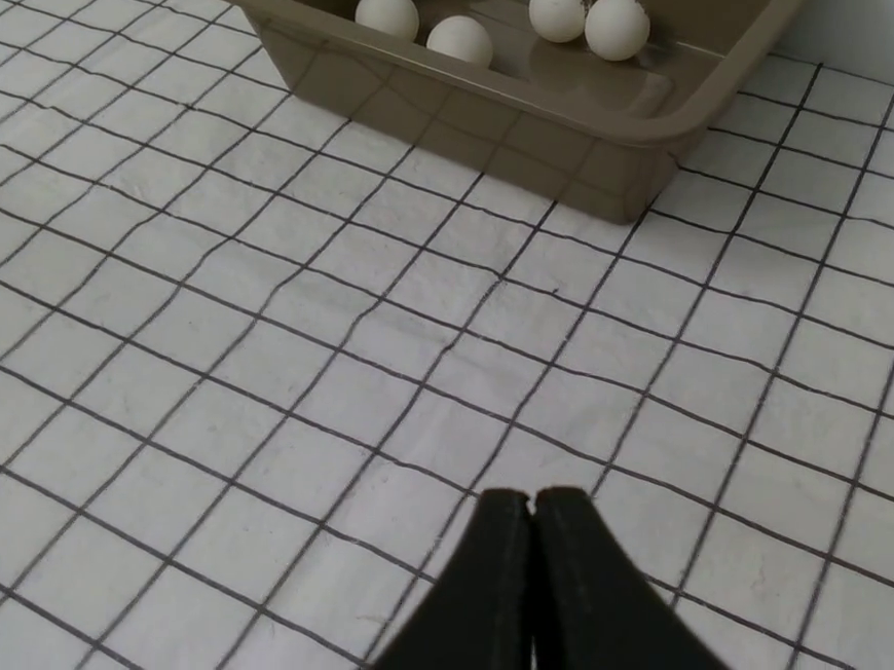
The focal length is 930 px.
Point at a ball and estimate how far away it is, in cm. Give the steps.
Location: (619, 19)
Edges: (592, 51), (640, 4)
Size in the image = √((640 − 592)² + (51 − 4)²) = 67 px
Real size ≈ 4.0 cm
Depth = focal length × real size / size in the image = 930 × 4.0 / 67 = 55.5 cm
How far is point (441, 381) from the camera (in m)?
0.446
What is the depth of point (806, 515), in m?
0.393
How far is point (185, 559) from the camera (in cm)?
39.1
